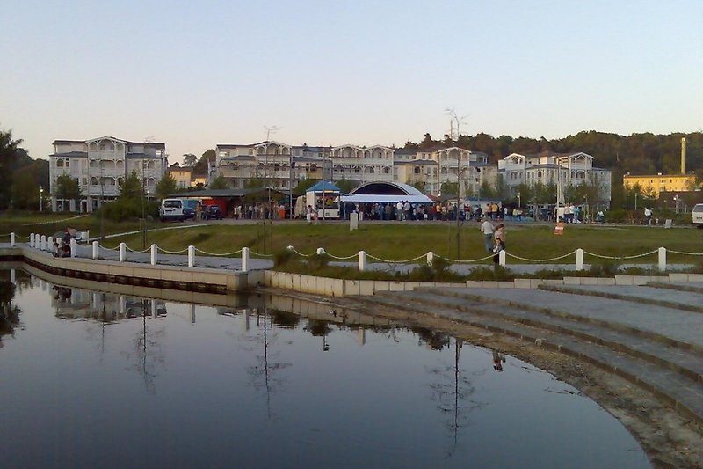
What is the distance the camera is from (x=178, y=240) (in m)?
38.2

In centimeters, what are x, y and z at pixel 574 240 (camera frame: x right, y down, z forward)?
(890, 25, 2855)

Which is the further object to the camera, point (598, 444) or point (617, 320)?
point (617, 320)

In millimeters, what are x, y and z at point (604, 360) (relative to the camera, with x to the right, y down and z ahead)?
(4112, 2045, 11633)

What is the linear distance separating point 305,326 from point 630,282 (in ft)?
30.7

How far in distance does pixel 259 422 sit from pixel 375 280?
38.4 ft

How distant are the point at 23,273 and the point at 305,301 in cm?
1945

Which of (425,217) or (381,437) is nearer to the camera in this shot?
(381,437)

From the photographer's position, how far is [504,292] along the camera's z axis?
60.9 feet

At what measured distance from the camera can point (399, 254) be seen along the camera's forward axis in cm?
2773

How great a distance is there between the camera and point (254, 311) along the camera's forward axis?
19.9m

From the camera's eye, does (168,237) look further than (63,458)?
Yes

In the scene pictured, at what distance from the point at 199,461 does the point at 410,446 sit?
243 centimetres

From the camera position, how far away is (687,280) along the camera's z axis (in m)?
19.9

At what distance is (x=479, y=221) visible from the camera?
46938mm

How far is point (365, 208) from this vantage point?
53.5 meters

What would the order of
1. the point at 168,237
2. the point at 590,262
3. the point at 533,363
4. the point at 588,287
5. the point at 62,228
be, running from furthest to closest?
the point at 62,228 → the point at 168,237 → the point at 590,262 → the point at 588,287 → the point at 533,363

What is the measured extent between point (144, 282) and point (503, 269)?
13746mm

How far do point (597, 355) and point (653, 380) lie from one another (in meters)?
1.78

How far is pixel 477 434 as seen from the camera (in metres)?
8.84

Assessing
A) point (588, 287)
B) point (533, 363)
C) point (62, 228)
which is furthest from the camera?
point (62, 228)

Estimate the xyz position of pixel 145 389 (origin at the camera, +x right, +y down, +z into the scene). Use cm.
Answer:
(-322, 241, 1116)

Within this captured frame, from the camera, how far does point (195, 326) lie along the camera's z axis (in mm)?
17719
